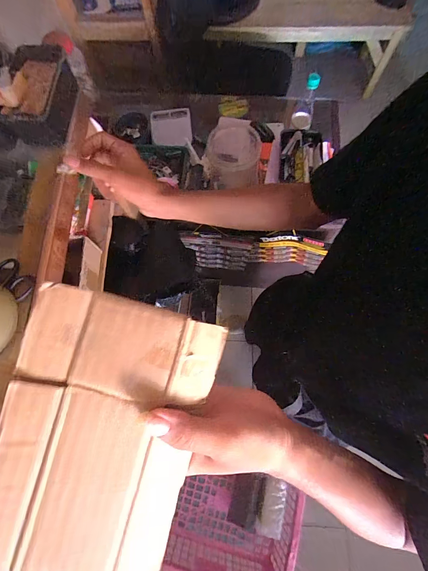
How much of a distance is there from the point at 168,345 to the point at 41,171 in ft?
1.475

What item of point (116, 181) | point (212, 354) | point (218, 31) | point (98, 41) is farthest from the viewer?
point (218, 31)

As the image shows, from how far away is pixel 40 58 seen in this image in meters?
0.472

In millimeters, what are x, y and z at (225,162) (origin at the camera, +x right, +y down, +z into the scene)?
(38, -413, 981)

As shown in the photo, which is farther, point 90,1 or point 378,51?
point 378,51

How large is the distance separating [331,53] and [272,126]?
166.0cm

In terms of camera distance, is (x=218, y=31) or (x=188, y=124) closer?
(x=188, y=124)

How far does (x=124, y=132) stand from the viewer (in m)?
1.050

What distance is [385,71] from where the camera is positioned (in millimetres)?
2053

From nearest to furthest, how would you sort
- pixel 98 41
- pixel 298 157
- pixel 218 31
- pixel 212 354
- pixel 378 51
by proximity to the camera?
1. pixel 212 354
2. pixel 298 157
3. pixel 98 41
4. pixel 218 31
5. pixel 378 51

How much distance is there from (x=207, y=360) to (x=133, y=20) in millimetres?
1634

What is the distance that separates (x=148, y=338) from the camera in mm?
180

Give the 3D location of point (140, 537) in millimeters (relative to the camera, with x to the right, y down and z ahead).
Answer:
(-49, 167, 194)

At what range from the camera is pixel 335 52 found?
209.5 cm

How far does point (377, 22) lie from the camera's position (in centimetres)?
194.5

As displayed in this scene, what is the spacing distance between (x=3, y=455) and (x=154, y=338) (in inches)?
4.18

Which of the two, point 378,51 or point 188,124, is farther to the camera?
point 378,51

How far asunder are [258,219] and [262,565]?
980mm

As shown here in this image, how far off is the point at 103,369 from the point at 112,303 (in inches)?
1.57

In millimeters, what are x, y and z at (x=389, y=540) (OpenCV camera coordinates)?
(184, 268, 307)

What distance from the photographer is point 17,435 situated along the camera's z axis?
0.169 meters

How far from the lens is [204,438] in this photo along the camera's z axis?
0.181 meters

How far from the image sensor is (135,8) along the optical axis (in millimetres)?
1231
